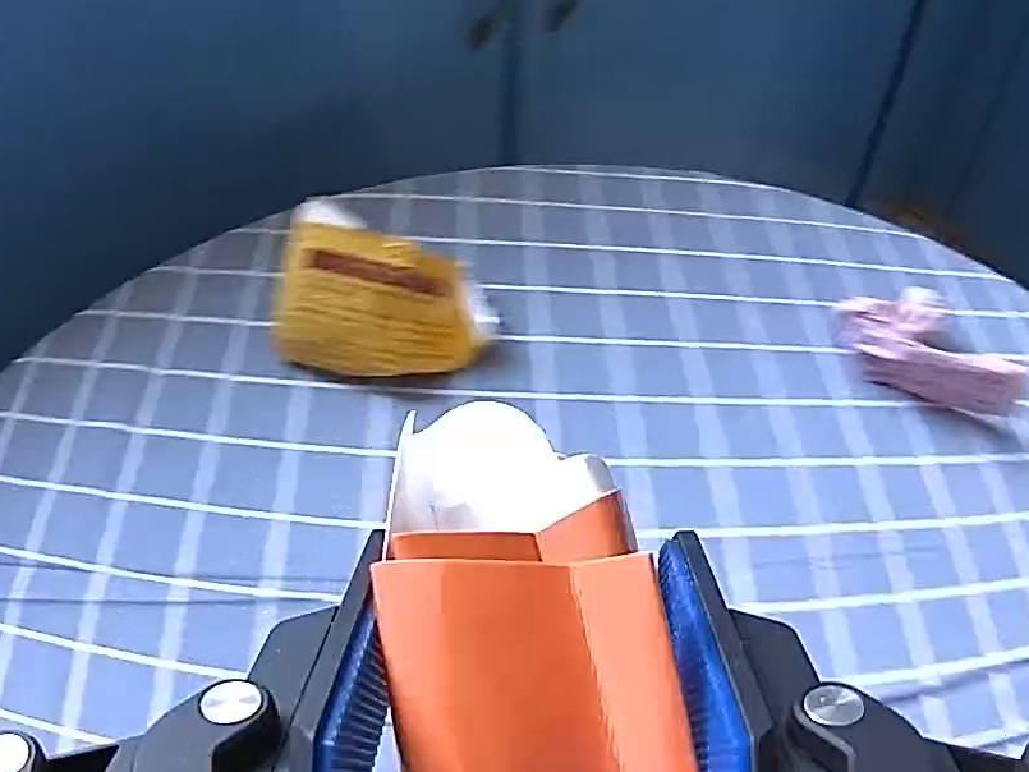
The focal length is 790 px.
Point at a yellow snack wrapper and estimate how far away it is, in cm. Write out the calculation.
Pixel: (377, 306)
Edge pixels: (279, 276), (496, 327)
Size in the image = √((496 − 279)² + (327 − 276)²) = 223 px
Actual size ≈ 7.5 cm
Distance = focal length × actual size ÷ size in the image = 790 × 7.5 ÷ 223 = 26.6 cm
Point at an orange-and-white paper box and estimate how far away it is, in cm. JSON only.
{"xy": [531, 663], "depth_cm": 8.8}
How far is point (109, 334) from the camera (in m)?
0.263
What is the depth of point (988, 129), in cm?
122.2
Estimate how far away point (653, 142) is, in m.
0.658
